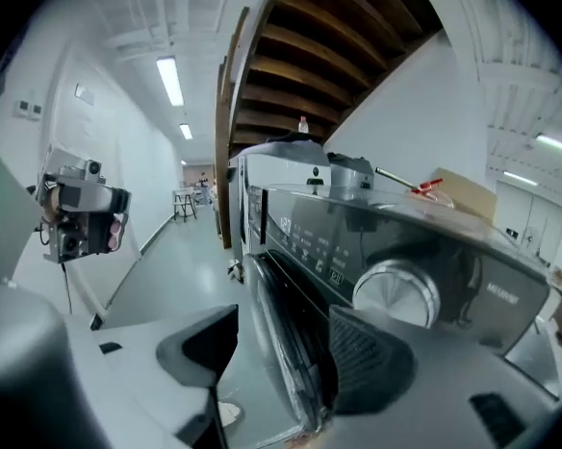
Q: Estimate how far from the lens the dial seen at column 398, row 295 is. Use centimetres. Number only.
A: 8
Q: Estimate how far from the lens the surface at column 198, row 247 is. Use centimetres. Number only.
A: 194
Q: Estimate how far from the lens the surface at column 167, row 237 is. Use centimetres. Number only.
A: 224
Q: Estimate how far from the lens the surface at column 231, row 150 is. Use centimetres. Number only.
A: 159
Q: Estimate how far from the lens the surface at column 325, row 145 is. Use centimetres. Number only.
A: 175
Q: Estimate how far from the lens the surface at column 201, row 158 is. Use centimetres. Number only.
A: 404
